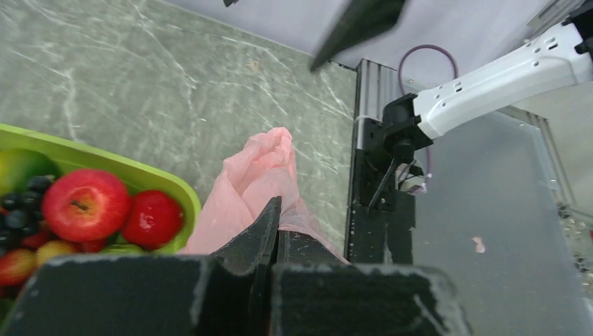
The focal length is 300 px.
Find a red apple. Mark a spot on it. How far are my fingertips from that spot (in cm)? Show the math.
Where the fingertips would meet: at (283, 205), depth ~ 14.9 cm
Red apple: at (87, 201), depth ~ 30.4 cm
Forward = object depth - fingertip depth = 30.4 - 14.9 = 15.5 cm
Right of the fingertips ~ -20.6 cm
Down from the fingertips ~ 1.4 cm
Distance = sqrt(forward**2 + right**2 + down**2) = sqrt(15.5**2 + (-20.6)**2 + 1.4**2) = 25.8 cm
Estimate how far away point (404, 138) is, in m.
0.470
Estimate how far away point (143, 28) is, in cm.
58.4
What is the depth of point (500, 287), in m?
0.536
